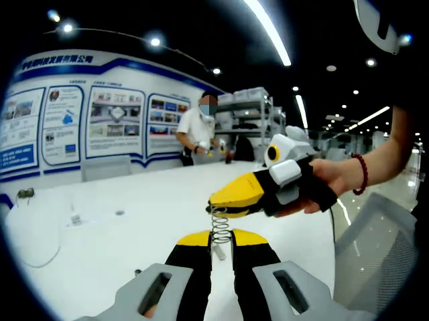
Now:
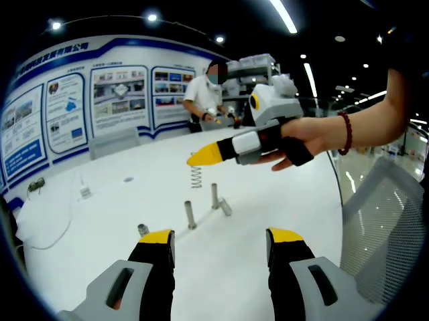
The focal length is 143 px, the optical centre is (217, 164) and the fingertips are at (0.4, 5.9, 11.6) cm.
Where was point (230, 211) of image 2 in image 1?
[224, 255]
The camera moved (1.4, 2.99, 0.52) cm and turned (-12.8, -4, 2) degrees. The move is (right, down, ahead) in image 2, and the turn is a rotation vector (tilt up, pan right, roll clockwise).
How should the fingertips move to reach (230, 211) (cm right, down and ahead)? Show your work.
Same point in image 1: (224, 255)
Lens distortion: too large to triangulate
Depth by eye ~ 27.6 cm
Right of the camera ~ 2.6 cm
Down from the camera ~ 9.6 cm
From the fingertips = (right, down, depth) - fingertips = (2.6, 9.6, 27.6) - (0.4, 5.9, 11.6) = (2.2, 3.7, 16.0) cm
If I closed now, would that point be between the fingertips? no
